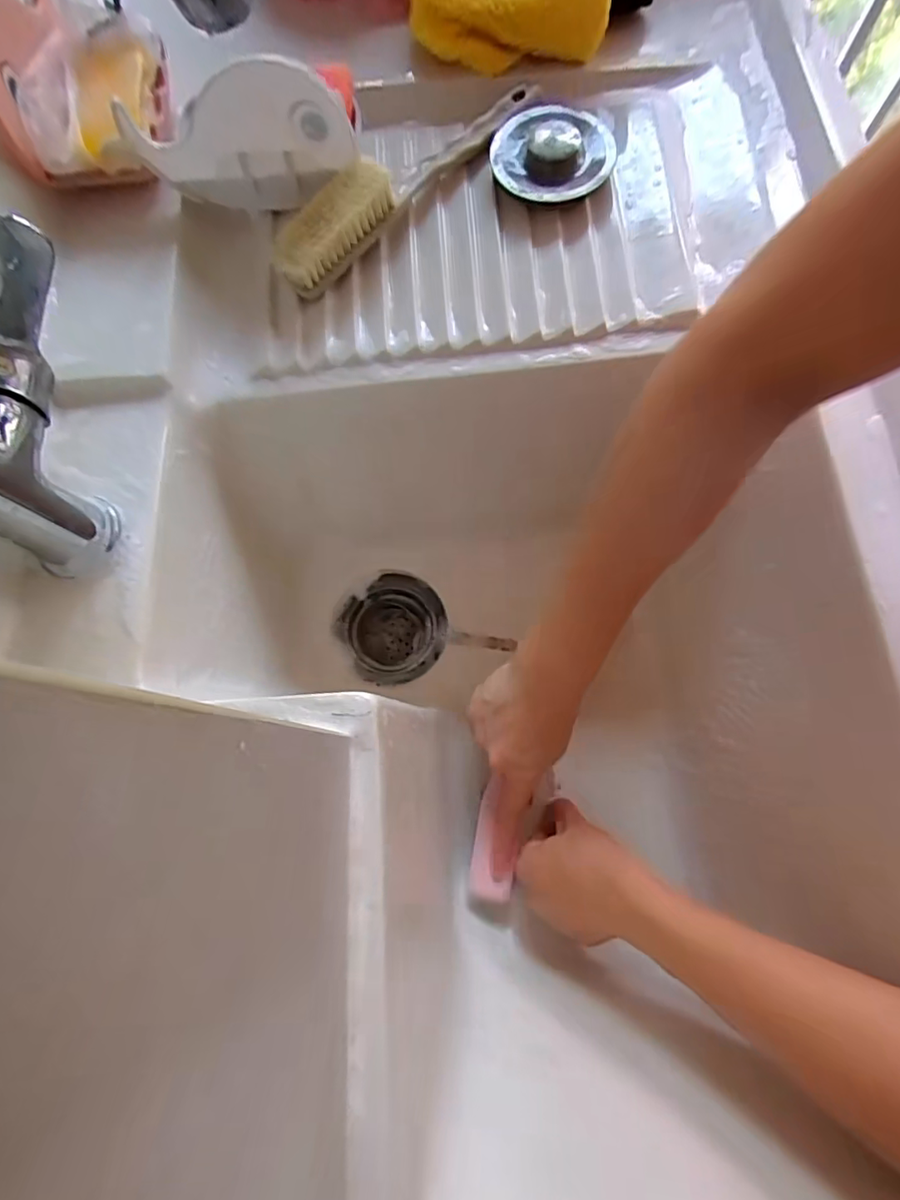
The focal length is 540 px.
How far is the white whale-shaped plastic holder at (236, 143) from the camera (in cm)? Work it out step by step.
Opposite edges: (117, 131), (356, 131)
Real size ≈ 15.4 cm
Apparent size = 356 - 117 = 239 px
Distance = focal length × real size / apparent size = 540 × 15.4 / 239 = 34.8 cm
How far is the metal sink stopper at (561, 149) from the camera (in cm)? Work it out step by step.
Opposite edges: (489, 155), (617, 155)
Real size ≈ 8.7 cm
Apparent size = 617 - 489 = 128 px
Distance = focal length × real size / apparent size = 540 × 8.7 / 128 = 36.7 cm
